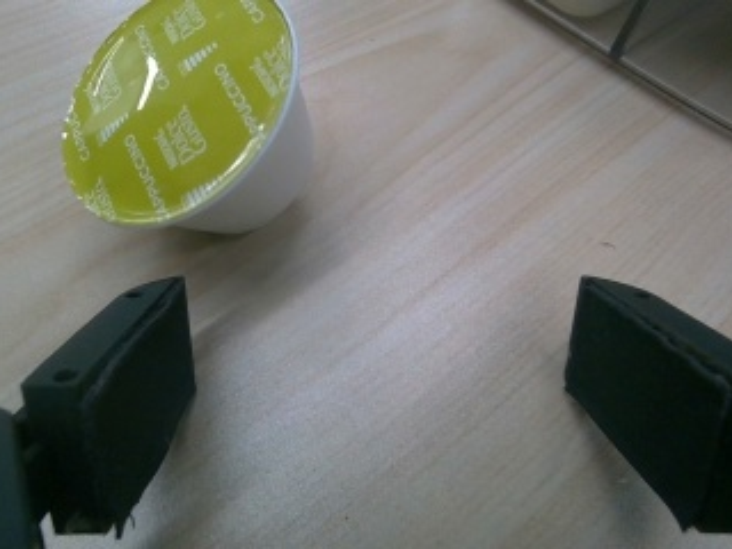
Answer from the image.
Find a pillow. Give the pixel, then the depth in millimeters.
No pillow in view, so I can't say.

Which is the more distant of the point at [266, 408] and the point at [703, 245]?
The point at [703, 245] is further away.

